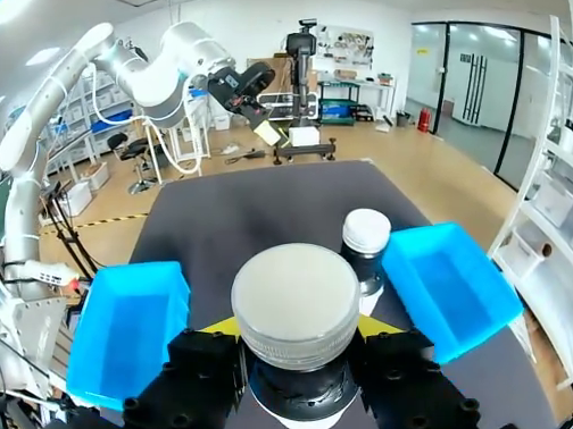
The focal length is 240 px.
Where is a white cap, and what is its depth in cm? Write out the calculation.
Position in the image: (366, 228)
Edges: (343, 226), (389, 235)
Size in pixels = sqrt((389 - 343)**2 + (235 - 226)**2) = 47 px
Real size ~ 4.0 cm
Depth = focal length * real size / size in pixels = 240 * 4.0 / 47 = 20.4 cm
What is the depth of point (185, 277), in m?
0.384
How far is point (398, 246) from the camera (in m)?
0.368
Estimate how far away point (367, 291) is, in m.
0.226
